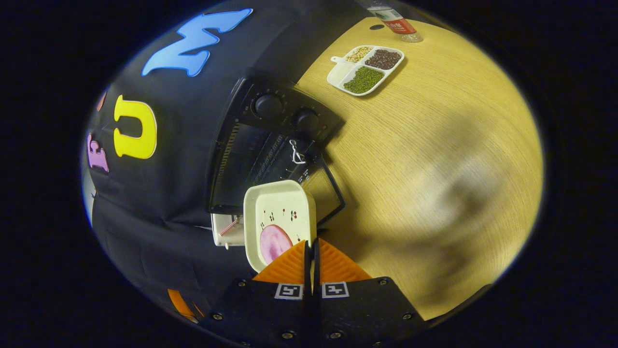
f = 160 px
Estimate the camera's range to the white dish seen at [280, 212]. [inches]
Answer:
That's 7.2in.
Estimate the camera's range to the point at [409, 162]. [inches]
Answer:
That's 6.5in.
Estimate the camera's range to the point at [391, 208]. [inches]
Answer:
That's 6.9in.
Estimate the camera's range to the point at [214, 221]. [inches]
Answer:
That's 15.1in.
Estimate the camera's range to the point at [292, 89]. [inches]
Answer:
That's 6.8in.
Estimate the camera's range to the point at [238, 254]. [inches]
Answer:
That's 36.3in.
